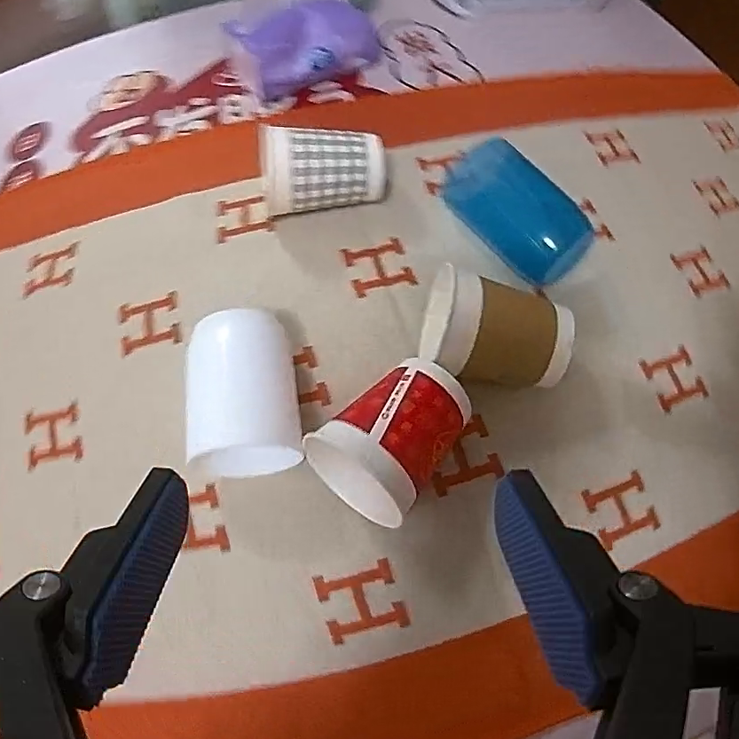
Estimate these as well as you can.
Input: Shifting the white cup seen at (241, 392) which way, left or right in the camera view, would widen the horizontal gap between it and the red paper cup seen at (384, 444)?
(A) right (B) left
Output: (B)
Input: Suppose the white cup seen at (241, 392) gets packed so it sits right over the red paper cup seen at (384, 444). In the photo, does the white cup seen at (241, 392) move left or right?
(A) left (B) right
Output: (B)
